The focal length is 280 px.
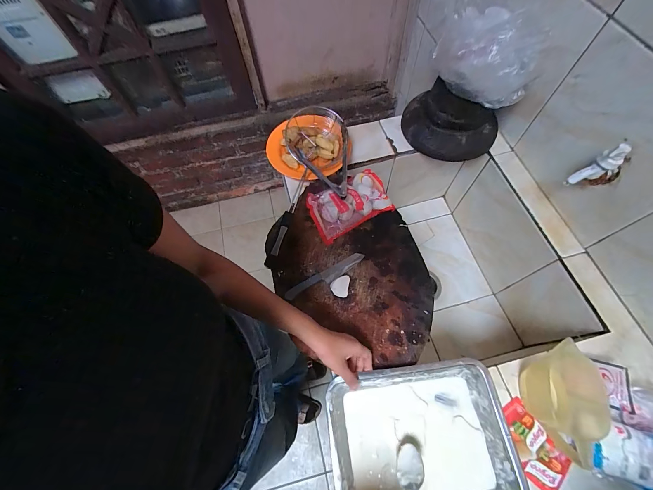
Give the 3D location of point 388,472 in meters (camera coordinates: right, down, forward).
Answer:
(0.101, 0.369, 0.460)

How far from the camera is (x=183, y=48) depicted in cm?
96.2

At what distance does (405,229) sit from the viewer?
625mm

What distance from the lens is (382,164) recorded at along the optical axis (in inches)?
29.71

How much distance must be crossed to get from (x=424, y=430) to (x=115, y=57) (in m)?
1.315

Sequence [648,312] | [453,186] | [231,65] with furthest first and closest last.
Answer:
[231,65], [453,186], [648,312]

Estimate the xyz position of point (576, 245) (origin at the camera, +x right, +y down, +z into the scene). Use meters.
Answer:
(0.544, 0.000, 0.618)

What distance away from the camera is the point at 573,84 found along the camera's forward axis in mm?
569

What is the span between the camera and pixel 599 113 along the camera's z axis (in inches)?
20.93

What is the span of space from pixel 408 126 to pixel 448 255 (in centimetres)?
43.7

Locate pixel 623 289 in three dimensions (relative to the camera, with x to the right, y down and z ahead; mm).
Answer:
(582, 86, 555)

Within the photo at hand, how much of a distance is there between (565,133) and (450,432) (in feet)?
2.085

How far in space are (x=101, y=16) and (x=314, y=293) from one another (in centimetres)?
103.4

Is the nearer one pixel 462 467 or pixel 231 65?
pixel 462 467

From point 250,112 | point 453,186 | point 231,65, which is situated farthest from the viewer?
point 250,112

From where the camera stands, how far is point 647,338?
520 mm

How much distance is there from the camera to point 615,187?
52.4cm

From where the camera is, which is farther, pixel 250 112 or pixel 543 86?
pixel 250 112

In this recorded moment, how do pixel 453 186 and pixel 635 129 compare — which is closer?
pixel 635 129

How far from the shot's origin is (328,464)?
3.567 ft

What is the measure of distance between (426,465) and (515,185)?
0.635 meters

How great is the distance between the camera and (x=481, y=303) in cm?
84.9

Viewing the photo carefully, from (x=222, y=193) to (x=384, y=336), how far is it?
1281mm
